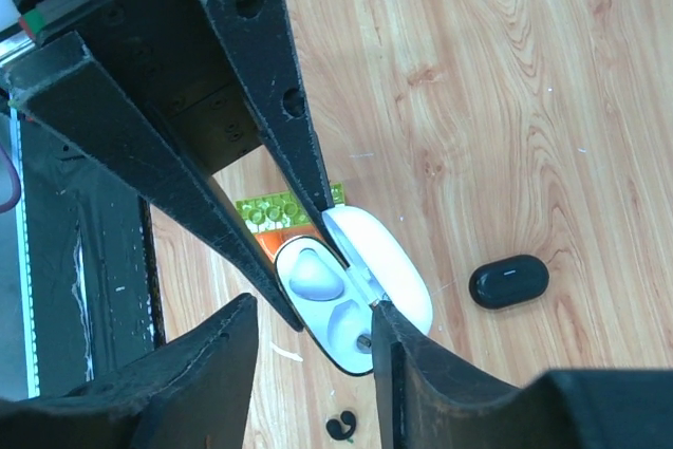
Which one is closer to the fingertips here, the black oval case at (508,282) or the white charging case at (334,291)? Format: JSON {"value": "white charging case"}
